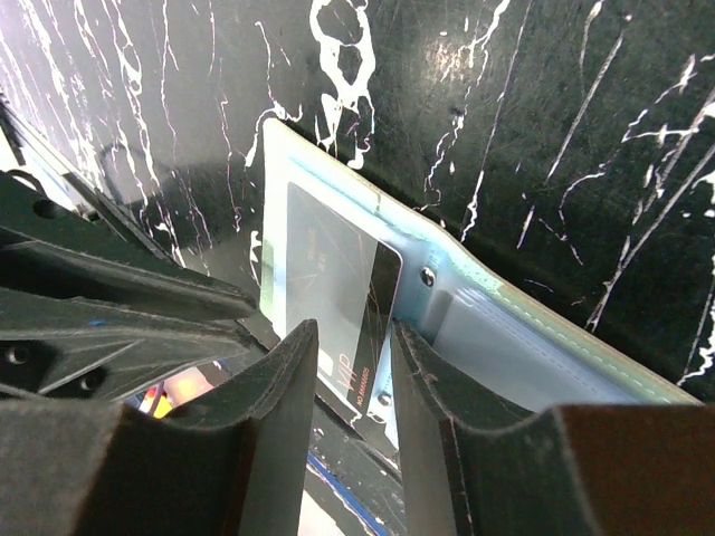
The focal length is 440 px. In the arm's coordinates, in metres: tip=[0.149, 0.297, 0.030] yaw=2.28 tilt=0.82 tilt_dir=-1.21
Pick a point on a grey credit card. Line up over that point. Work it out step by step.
Grey credit card: pixel (341, 273)
Spot straight below the gripper: (366, 322)
Gap right in the image: about -0.013 m
Gap up in the image: about 0.014 m
Image right, in the arm's axes = (cos(yaw), sin(yaw)) = (cos(2.28), sin(2.28)) = (-0.651, 0.759)
Image up, in the arm's axes = (-sin(yaw), cos(yaw)) = (-0.759, -0.651)
Move = gap right * image right + gap up * image up = -0.013 * (-0.651, 0.759) + 0.014 * (-0.759, -0.651) = (-0.002, -0.019) m
Target = tip + move = (0.149, 0.297) + (-0.002, -0.019) = (0.147, 0.278) m
Distance to move = sqrt((-0.002)^2 + (-0.019)^2) = 0.019 m
Lined up to begin with (within 0.02 m)? 0.019 < 0.02, so yes
